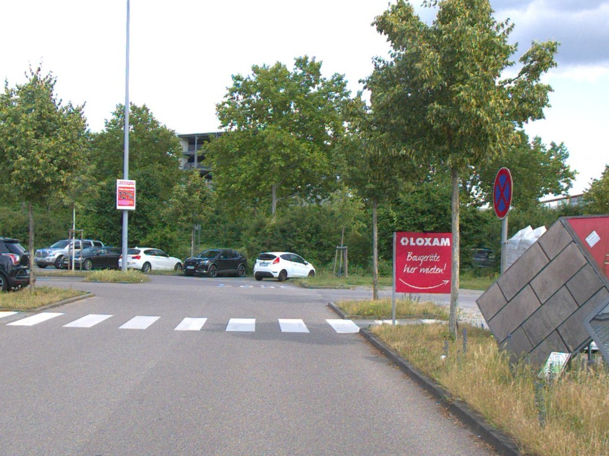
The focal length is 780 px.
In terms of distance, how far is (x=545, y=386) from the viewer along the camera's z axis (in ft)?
22.7

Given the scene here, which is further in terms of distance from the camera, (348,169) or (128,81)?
(128,81)

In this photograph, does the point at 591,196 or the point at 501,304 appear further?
the point at 591,196

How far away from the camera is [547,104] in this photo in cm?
1190

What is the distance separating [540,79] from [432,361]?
4.95m

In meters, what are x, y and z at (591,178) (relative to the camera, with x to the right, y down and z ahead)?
(12.33, -2.04, 33.94)

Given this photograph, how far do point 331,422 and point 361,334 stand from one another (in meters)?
6.96

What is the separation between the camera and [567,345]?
294 inches

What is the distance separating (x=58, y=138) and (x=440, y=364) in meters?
13.9

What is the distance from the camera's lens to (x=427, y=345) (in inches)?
426

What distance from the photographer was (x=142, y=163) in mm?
71770

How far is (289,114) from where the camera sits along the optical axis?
57823 millimetres

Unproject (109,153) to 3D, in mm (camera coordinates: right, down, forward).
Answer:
(-16410, -5952, 64977)

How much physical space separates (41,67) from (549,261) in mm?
15389

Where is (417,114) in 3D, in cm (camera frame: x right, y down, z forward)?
(161, -156, 1128)

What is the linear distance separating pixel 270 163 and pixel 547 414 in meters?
52.4

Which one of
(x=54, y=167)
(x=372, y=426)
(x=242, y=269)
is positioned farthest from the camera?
(x=242, y=269)

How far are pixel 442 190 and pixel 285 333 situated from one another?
1273 inches

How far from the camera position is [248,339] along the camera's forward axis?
12610mm

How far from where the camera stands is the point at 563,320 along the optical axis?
7625 mm

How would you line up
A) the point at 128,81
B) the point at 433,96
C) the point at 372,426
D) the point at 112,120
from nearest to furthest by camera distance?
the point at 372,426 < the point at 433,96 < the point at 128,81 < the point at 112,120

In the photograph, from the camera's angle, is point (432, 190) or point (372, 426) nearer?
point (372, 426)

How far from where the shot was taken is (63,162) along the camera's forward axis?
19.1 m
